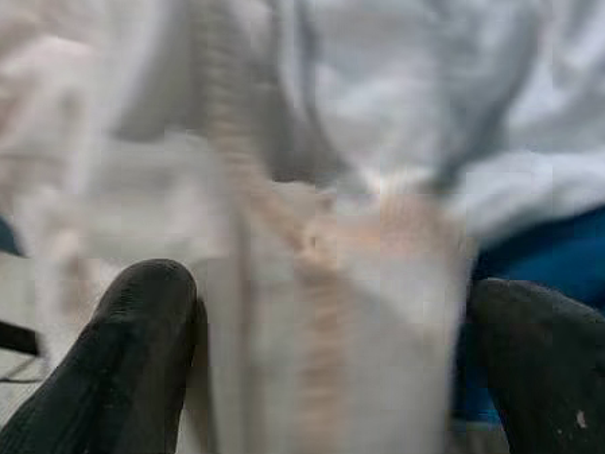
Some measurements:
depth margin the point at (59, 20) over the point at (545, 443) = 9 centimeters.
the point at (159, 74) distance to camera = 12 centimeters.
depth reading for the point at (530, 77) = 12 centimeters.
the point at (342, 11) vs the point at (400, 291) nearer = The point at (400, 291).
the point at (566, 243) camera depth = 13 centimeters.
